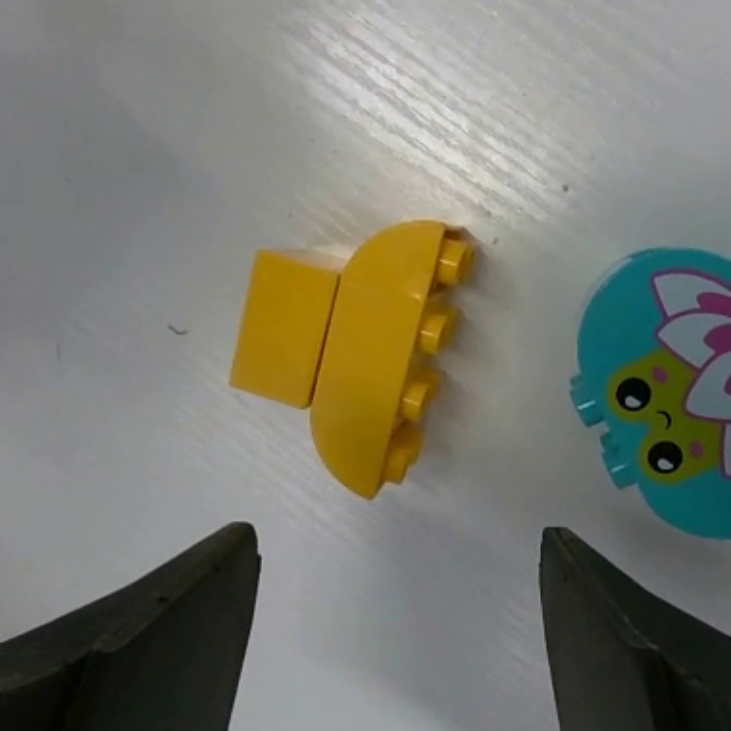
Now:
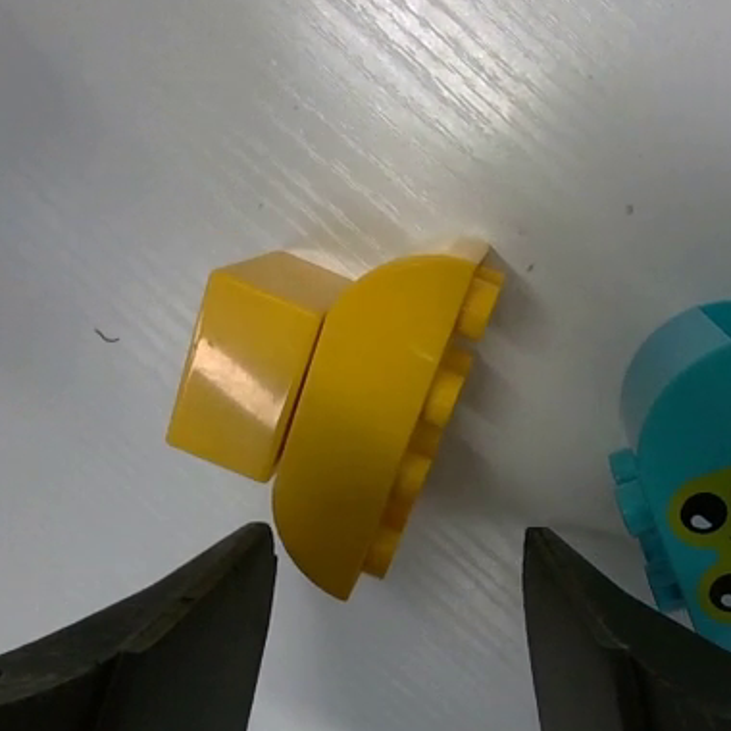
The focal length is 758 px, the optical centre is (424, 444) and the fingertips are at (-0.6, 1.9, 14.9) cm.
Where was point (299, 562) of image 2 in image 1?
[333, 471]
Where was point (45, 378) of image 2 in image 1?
[131, 368]
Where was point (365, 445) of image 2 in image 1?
[374, 372]
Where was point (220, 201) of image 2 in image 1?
[260, 215]
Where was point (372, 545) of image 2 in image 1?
[386, 458]
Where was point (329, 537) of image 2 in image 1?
[354, 448]
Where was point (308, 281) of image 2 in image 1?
[327, 261]
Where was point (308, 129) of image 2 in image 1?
[322, 155]
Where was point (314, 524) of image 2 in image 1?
[342, 437]
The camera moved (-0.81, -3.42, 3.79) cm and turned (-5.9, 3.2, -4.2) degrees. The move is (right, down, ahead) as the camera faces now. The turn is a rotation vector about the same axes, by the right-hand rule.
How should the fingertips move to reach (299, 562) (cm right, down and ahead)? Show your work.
In image 1: (333, 471)
Lens distortion: small
Without the rotation = (333, 471) rotated by (5.9, -3.2, 4.2) degrees = (291, 384)
Shift in y = 384 - 562 = -178 px
Pixels from centre = 384 - 444 = -60 px
Depth = (focal length * move down - pixels from centre * move ahead) / shift = (758 * (-3.42) - (-60) * 3.79) / (-178) = (-2592.36 - (-227.4)) / (-178) = -2364.96 / (-178) = 13.3 cm
Right of the camera = (x - centre x) * depth / focal length = (299 - 424) * 13.3 / 758 = -2.2 cm
Down from the camera = (y - centre y) * depth / focal length = (562 - 444) * 13.3 / 758 = 2.1 cm
Offset = (right, down, depth) - fingertips = (-2.2, 2.1, 13.3) - (-0.6, 1.9, 14.9) = (-1.6, 0.2, -1.6) cm
Is that point where the fingertips would close? maybe
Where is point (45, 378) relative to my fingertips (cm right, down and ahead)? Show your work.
In image 1: (131, 368)
Lens distortion: small
Without the rotation = (131, 368) rotated by (5.9, -3.2, 4.2) degrees = (85, 261)
Shift in y = 261 - 378 = -117 px
Pixels from centre = 261 - 444 = -183 px
Depth = (focal length * move down - pixels from centre * move ahead) / shift = (758 * (-3.42) - (-183) * 3.79) / (-117) = (-2592.36 - (-693.57)) / (-117) = -1898.79 / (-117) = 16.2 cm
Right of the camera = (x - centre x) * depth / focal length = (45 - 424) * 16.2 / 758 = -8.1 cm
Down from the camera = (y - centre y) * depth / focal length = (378 - 444) * 16.2 / 758 = -1.4 cm
Offset = (right, down, depth) - fingertips = (-8.1, -1.4, 16.2) - (-0.6, 1.9, 14.9) = (-7.5, -3.3, 1.3) cm
Is that point where the fingertips would close? no
